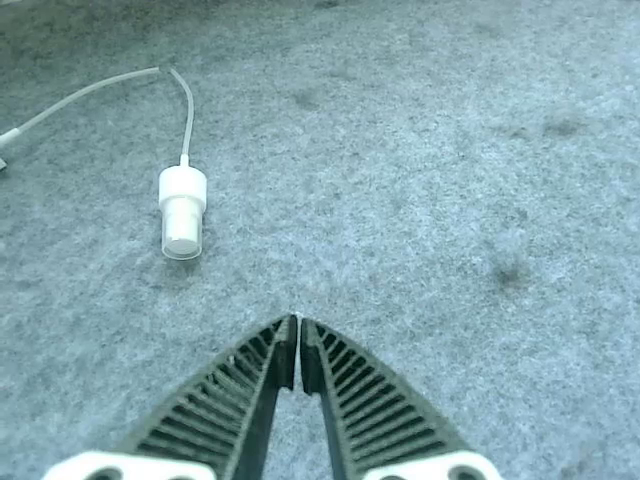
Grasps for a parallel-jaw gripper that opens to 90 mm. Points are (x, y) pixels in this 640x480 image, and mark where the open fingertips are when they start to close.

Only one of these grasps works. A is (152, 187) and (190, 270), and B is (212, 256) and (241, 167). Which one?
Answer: A

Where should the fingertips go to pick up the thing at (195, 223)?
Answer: [[140, 223], [230, 217]]

